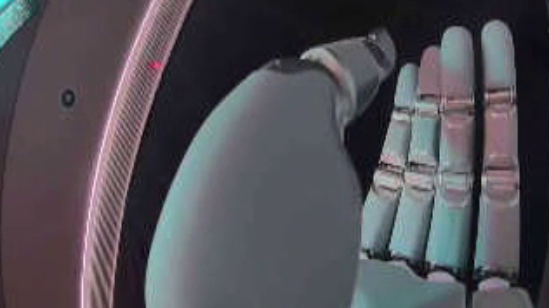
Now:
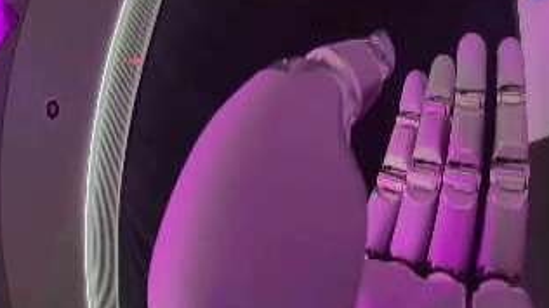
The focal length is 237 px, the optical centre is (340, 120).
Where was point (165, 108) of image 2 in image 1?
[181, 119]
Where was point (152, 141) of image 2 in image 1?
[164, 150]
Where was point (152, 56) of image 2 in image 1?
[172, 63]
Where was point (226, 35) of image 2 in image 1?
[250, 57]
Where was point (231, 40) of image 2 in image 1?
[254, 63]
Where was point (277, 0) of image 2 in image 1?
[303, 30]
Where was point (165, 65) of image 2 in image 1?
[185, 76]
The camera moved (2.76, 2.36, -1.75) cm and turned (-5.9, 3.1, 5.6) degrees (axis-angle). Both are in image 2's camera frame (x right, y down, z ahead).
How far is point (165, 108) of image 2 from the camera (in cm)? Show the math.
In image 1: (181, 119)
Lens distortion: too large to triangulate
Estimated depth: about 103.6 cm
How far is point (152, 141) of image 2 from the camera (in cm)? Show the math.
In image 1: (164, 150)
Lens distortion: too large to triangulate
Estimated depth: about 104.8 cm
